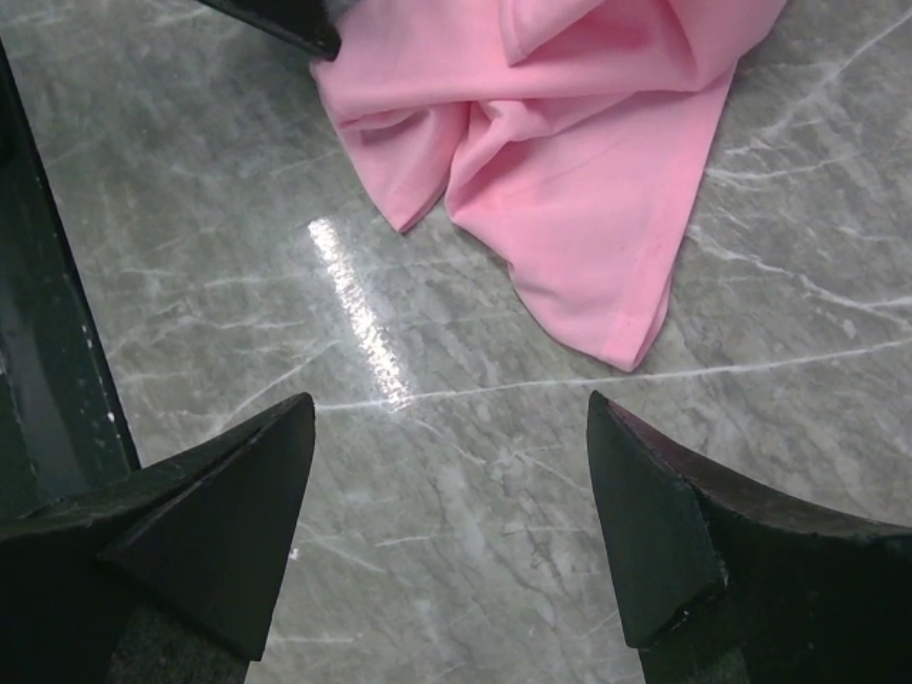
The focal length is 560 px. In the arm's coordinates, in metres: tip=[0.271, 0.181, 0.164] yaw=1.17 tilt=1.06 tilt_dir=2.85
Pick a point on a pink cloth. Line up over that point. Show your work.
Pink cloth: at (562, 117)
Going straight down, the gripper lands at: (517, 423)
Gap right in the image ~ 0.029 m
Gap up in the image ~ 0.164 m
Image right, in the arm's axes = (cos(yaw), sin(yaw)) = (cos(1.17), sin(1.17)) = (0.390, 0.921)
Image up, in the arm's axes = (-sin(yaw), cos(yaw)) = (-0.921, 0.390)
Move = gap right * image right + gap up * image up = 0.029 * (0.390, 0.921) + 0.164 * (-0.921, 0.390) = (-0.140, 0.091) m
Goal = tip + move = (0.271, 0.181) + (-0.140, 0.091) = (0.131, 0.272) m
Length of the move = sqrt((-0.140)**2 + 0.091**2) = 0.167 m
Lined up already (within 0.02 m)? 0.167 >= 0.02, so no
